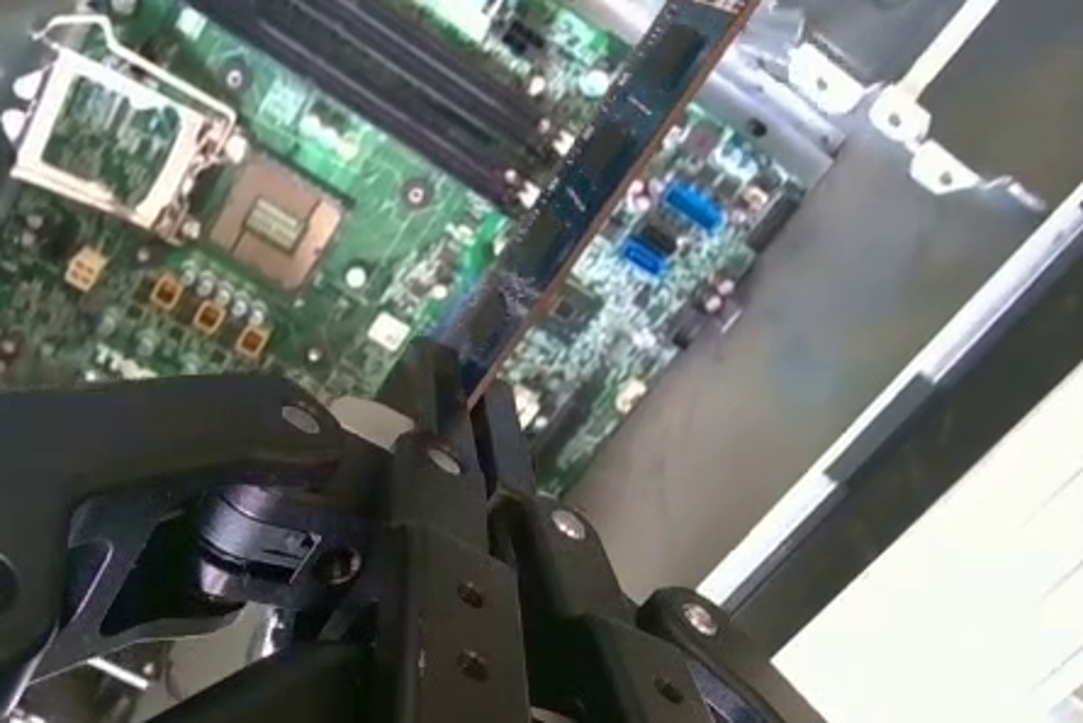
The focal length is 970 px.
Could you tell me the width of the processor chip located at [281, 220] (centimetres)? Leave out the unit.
4.0

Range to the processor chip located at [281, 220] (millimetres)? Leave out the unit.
358

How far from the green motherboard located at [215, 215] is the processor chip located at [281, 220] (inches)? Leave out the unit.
1.0

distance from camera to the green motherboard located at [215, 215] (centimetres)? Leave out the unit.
35.6

